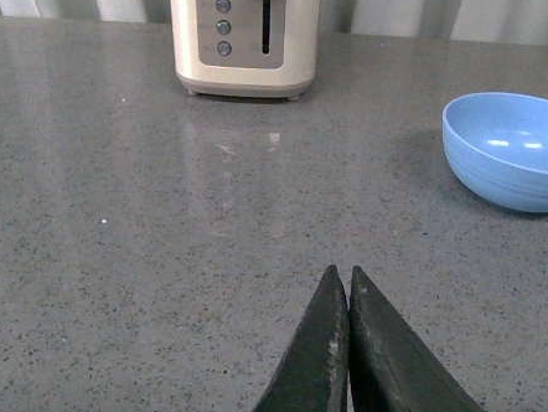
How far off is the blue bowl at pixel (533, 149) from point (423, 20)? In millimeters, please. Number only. 401
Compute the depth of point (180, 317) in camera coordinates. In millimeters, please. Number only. 285
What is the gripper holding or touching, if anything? Nothing
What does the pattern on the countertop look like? It is gray with fine dark and light speckles.
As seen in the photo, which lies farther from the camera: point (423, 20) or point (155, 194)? point (423, 20)
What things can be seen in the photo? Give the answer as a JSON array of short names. ["toaster", "blue bowl", "countertop", "gripper fingers"]
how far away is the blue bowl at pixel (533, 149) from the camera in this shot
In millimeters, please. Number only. 416
